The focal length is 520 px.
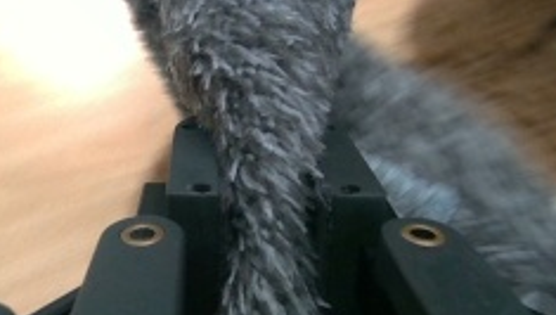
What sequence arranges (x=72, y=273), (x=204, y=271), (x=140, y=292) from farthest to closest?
(x=72, y=273) → (x=204, y=271) → (x=140, y=292)

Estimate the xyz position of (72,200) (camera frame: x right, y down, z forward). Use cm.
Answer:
(-10.0, 2.1, 24.1)

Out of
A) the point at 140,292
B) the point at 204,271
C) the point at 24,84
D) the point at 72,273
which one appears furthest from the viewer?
the point at 24,84

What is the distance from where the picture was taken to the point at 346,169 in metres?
0.093

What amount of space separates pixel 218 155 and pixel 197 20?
0.029m

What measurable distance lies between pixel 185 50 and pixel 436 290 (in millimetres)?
64

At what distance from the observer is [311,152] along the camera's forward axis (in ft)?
0.309

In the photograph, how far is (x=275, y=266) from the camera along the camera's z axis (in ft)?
0.275

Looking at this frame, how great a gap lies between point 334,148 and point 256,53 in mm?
24

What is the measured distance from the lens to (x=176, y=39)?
104 mm

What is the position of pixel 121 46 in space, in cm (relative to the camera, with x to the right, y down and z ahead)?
(-9.8, -7.0, 31.5)

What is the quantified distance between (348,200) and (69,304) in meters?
0.046

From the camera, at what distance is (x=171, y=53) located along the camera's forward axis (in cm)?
10.7

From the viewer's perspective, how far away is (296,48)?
0.101 m

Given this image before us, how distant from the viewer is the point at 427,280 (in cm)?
6.9

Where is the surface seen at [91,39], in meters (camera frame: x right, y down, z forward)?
(-0.119, -0.075, 0.316)

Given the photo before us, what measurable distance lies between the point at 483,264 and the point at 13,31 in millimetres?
325

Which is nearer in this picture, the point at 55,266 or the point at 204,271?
the point at 204,271

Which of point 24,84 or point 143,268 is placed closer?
point 143,268

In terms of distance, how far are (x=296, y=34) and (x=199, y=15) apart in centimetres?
2.0

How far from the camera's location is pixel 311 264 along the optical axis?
3.42 inches

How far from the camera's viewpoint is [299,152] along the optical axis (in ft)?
0.304

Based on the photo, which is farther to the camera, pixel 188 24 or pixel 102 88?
pixel 102 88
